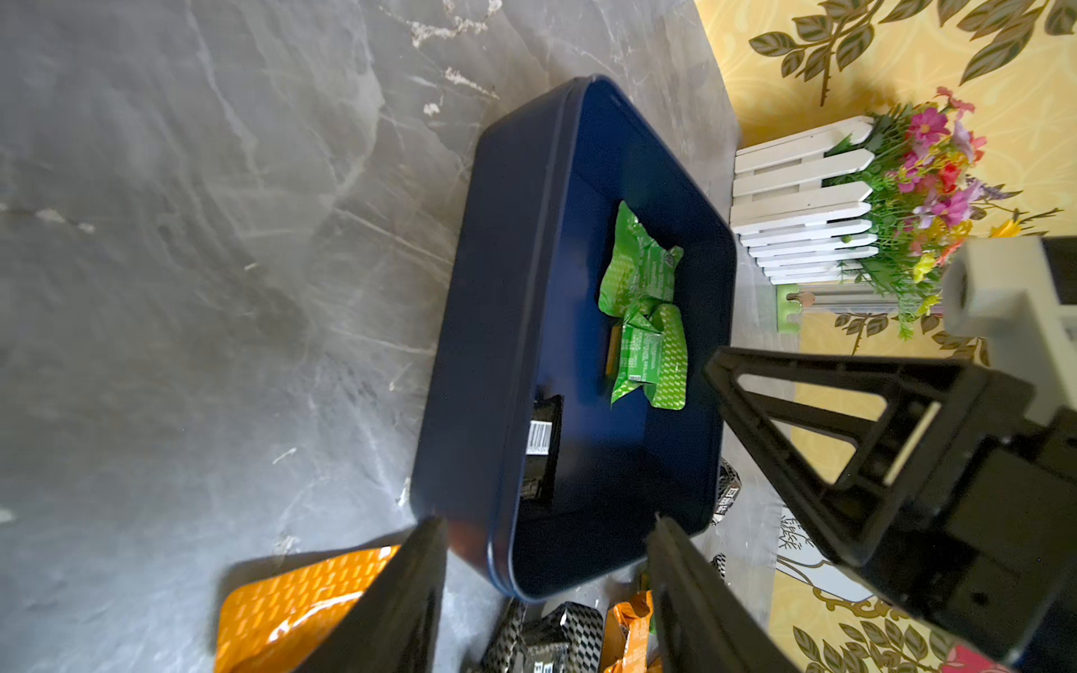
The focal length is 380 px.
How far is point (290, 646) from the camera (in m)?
0.122
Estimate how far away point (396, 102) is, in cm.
14.9
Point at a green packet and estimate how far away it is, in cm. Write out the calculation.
Pixel: (652, 365)
Endpoints: (648, 398), (656, 307)
Span in the image = sqrt((656 - 648)^2 + (398 - 307)^2) = 91 px
Real span ≈ 6.3 cm
Depth = focal length * real span / span in the image = 380 * 6.3 / 91 = 26.3 cm
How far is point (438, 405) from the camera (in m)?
0.154
